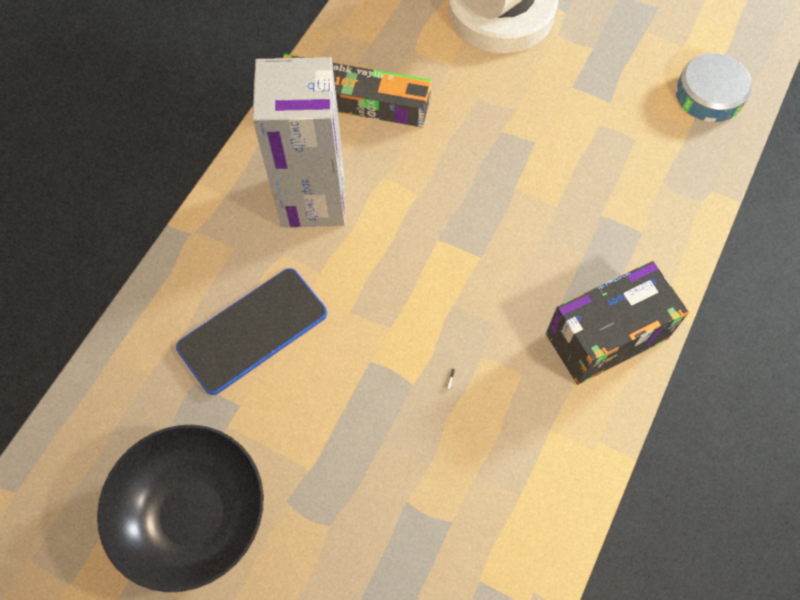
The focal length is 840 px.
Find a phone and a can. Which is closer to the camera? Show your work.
Phone: at (251, 331), depth ≈ 91.6 cm
Can: at (713, 87), depth ≈ 101.7 cm
Depths: 91.6 < 101.7
Answer: phone
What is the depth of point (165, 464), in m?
0.85
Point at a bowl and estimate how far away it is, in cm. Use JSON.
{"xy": [180, 508], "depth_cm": 84.3}
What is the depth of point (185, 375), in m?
0.90
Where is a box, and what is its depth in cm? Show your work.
Position in the image: (615, 322)
Edges: (556, 351), (674, 292)
Size in pixels = √((674 - 556)² + (351 - 292)²) = 132 px
Real size ≈ 13.5 cm
Depth = focal length · real size / size in pixels = 840 · 13.5 / 132 = 85.9 cm
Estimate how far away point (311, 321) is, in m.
0.92
